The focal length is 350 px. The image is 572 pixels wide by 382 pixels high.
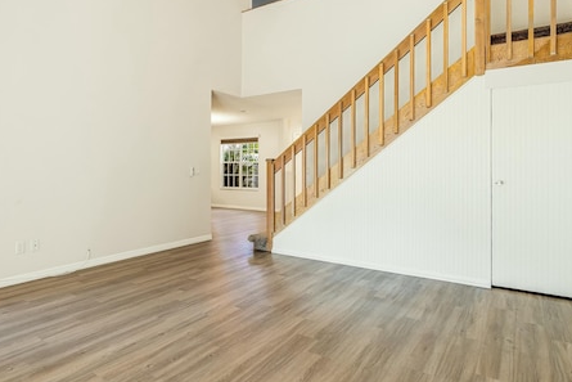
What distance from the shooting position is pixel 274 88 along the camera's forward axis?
5420 millimetres

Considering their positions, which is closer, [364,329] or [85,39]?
[364,329]

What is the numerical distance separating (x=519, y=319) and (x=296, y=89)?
3826mm

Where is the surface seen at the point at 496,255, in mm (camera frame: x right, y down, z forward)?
(1852, 553, 3341)

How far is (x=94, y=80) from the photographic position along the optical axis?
3733 millimetres

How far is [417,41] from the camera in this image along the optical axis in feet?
11.9

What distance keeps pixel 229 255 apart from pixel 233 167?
5306mm

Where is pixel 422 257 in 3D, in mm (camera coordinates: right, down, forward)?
(1333, 646, 3684)

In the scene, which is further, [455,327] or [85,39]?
[85,39]

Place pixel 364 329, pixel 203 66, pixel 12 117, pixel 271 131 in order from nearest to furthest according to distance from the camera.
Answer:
pixel 364 329
pixel 12 117
pixel 203 66
pixel 271 131

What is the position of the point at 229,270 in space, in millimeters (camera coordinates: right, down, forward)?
(-616, 832, 3792)

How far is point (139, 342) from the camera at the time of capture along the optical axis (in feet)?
7.35

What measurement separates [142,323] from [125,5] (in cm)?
358

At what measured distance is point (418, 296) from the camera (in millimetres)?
3163

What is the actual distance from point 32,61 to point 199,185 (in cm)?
254

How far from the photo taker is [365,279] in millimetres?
3592

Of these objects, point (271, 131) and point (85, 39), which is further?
point (271, 131)

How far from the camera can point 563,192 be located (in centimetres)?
307

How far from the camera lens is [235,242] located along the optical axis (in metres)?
5.21

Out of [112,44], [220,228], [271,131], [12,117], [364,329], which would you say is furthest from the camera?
[271,131]

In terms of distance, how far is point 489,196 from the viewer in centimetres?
332

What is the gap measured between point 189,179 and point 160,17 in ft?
7.19

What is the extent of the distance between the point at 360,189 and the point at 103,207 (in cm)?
292
